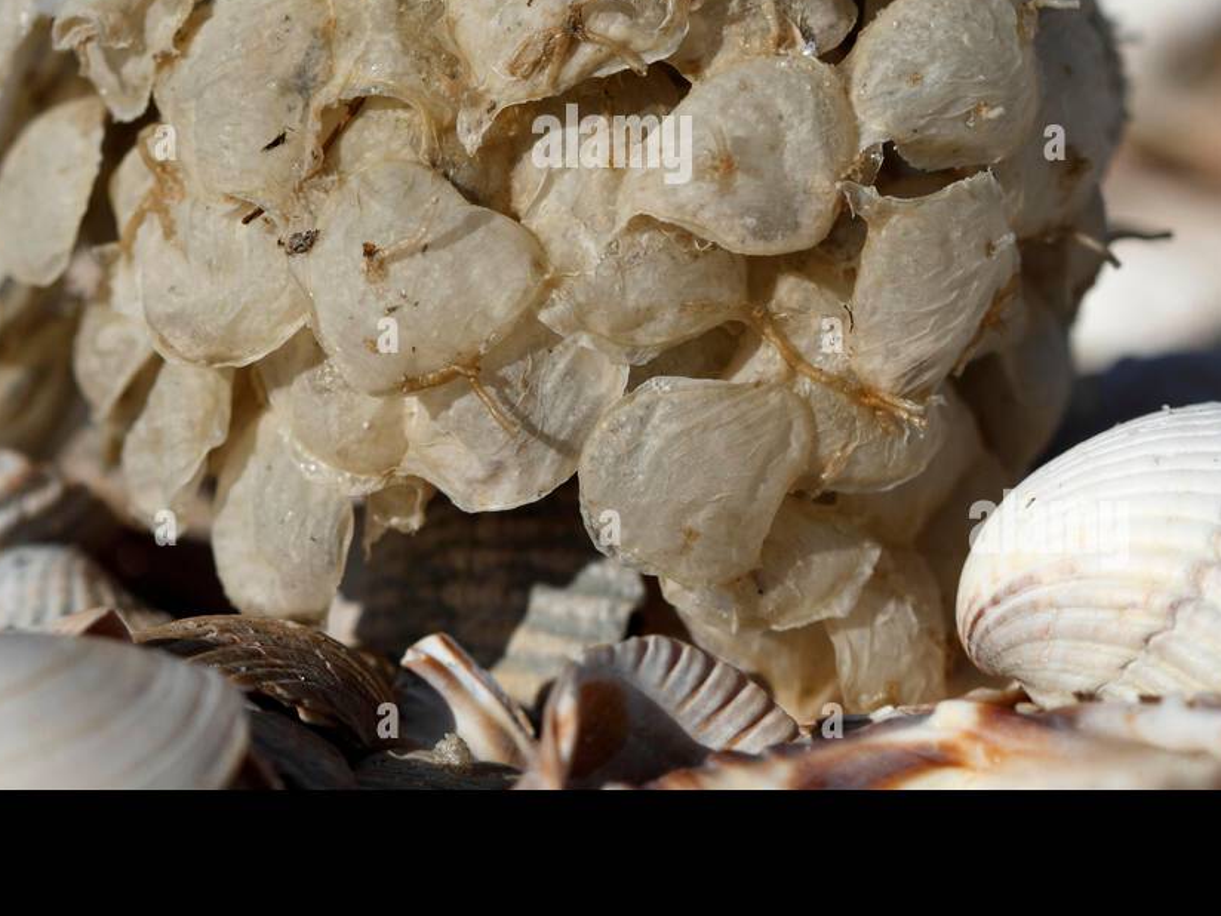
Question: In this picture, how far from the camera is the brown and white shell seen at (649, 715), in m? Tell me briefly.
Answer: Approximately 0.168 m.

